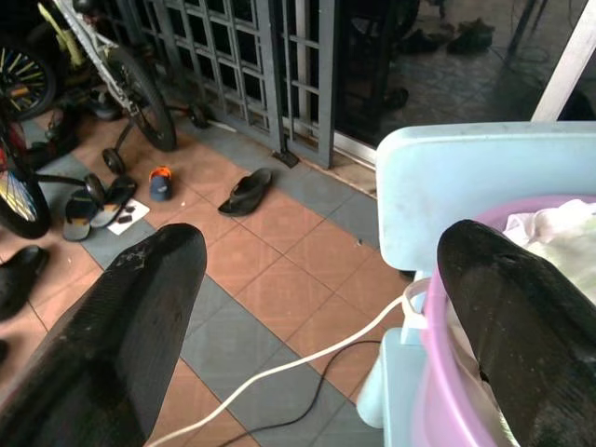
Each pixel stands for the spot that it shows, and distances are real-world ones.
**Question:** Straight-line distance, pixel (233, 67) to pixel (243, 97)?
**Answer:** Roughly 10.1 centimeters.

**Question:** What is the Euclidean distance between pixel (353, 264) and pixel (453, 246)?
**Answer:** Roughly 94.9 centimeters.

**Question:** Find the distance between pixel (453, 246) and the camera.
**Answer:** Roughly 9.4 centimeters.

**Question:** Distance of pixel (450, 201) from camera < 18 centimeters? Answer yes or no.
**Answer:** No.

